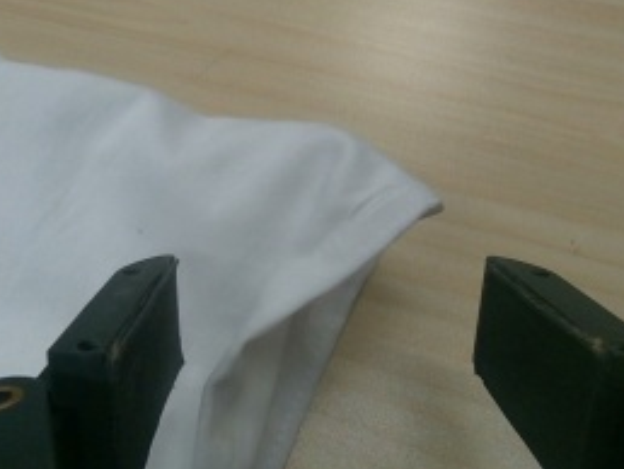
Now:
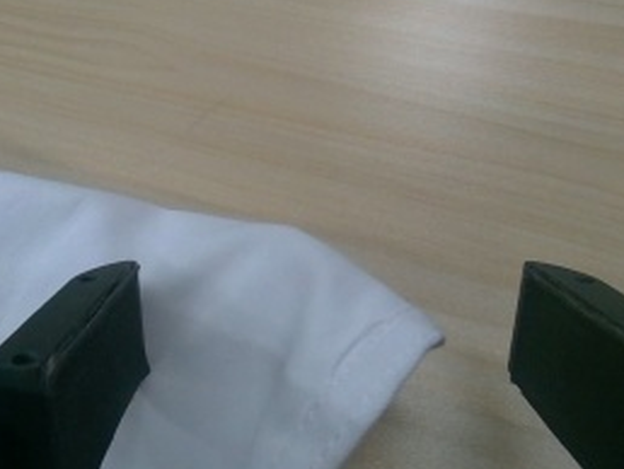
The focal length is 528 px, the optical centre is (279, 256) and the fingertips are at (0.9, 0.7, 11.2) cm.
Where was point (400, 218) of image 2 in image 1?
[389, 144]
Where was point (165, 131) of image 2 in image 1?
[180, 73]
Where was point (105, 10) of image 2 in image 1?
out of view
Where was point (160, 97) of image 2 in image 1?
[175, 45]
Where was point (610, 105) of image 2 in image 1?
[564, 59]
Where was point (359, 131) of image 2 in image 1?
[353, 76]
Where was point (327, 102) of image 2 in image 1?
[325, 53]
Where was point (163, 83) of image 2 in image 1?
[176, 34]
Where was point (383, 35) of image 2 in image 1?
[373, 0]
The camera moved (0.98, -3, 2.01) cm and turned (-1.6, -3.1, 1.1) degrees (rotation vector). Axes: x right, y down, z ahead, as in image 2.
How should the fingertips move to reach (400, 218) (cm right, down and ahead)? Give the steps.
Same point in image 1: (389, 144)
Lens distortion: small
Corrected for the turn = (389, 144) rotated by (1.6, 3.1, -1.1) degrees = (418, 125)
Shift in y = 125 - 218 = -93 px
Pixels from centre = 125 - 256 = -131 px
Depth = (focal length * move down - pixels from centre * move ahead) / shift = (528 * (-3) - (-131) * 2.01) / (-93) = (-1584 - (-263.31)) / (-93) = -1320.69 / (-93) = 14.2 cm
Right of the camera = (x - centre x) * depth / focal length = (400 - 279) * 14.2 / 528 = 3.3 cm
Down from the camera = (y - centre y) * depth / focal length = (218 - 256) * 14.2 / 528 = -1.0 cm
From the fingertips = (right, down, depth) - fingertips = (3.3, -1.0, 14.2) - (0.9, 0.7, 11.2) = (2.4, -1.7, 3.0) cm
Would closing now pinch that exact spot? no
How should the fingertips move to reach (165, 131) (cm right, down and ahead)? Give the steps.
Same point in image 1: (180, 73)
Lens distortion: small
Corrected for the turn = (180, 73) rotated by (1.6, 3.1, -1.1) degrees = (205, 60)
Shift in y = 60 - 131 = -71 px
Pixels from centre = 60 - 256 = -196 px
Depth = (focal length * move down - pixels from centre * move ahead) / shift = (528 * (-3) - (-196) * 2.01) / (-71) = (-1584 - (-393.96)) / (-71) = -1190.04 / (-71) = 16.8 cm
Right of the camera = (x - centre x) * depth / focal length = (165 - 279) * 16.8 / 528 = -3.6 cm
Down from the camera = (y - centre y) * depth / focal length = (131 - 256) * 16.8 / 528 = -4.0 cm
From the fingertips = (right, down, depth) - fingertips = (-3.6, -4.0, 16.8) - (0.9, 0.7, 11.2) = (-4.5, -4.7, 5.6) cm
Would closing now pinch that exact spot? no
